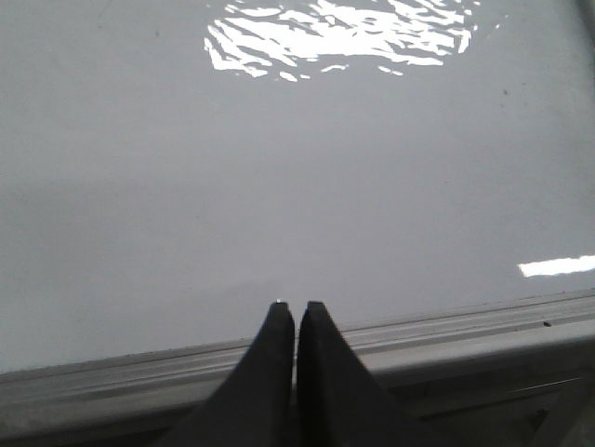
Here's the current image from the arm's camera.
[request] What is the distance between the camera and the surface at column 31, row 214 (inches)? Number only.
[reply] 5.9
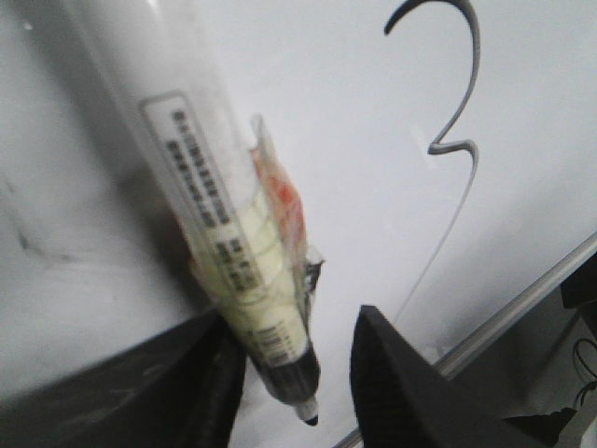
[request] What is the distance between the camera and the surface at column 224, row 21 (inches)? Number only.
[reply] 3.1
